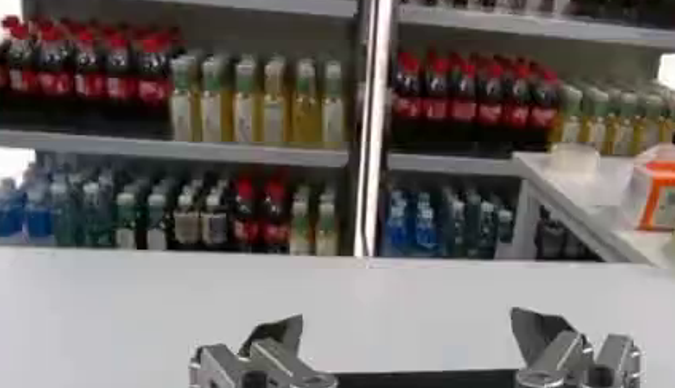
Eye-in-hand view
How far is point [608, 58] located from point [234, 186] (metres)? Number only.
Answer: 1.22
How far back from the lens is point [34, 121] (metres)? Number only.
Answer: 1.34
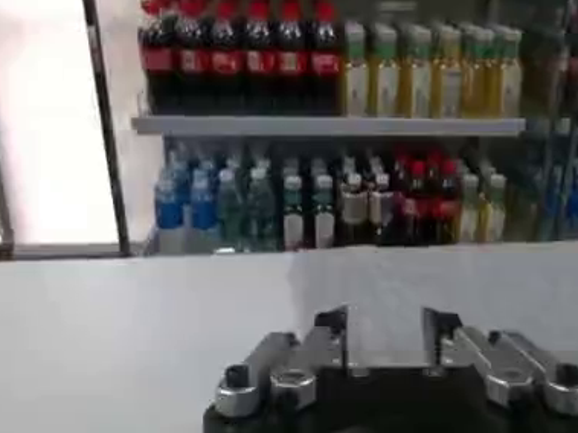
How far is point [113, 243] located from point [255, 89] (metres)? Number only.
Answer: 1.10
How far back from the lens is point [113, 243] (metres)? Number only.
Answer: 1.98
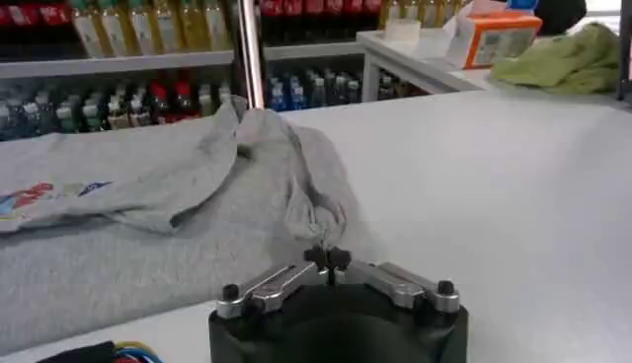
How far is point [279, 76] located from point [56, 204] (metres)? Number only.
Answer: 1.16
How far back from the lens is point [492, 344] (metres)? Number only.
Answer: 0.18
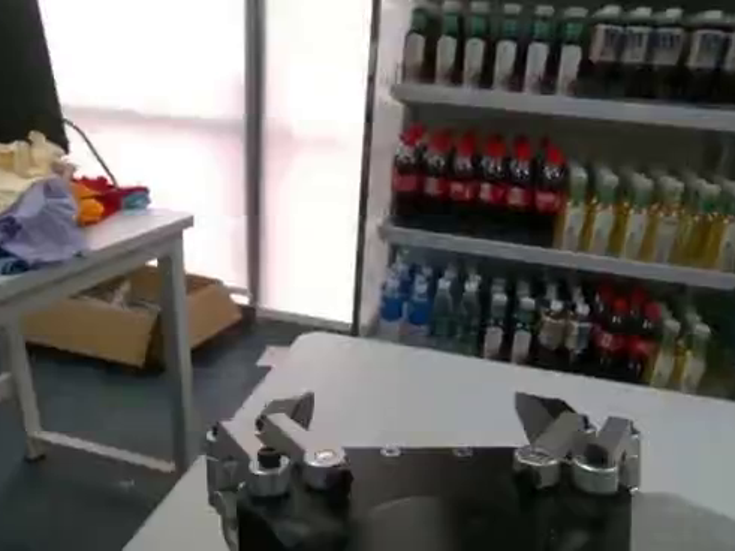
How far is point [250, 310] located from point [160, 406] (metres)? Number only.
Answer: 0.61
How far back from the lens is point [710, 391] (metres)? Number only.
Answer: 1.19
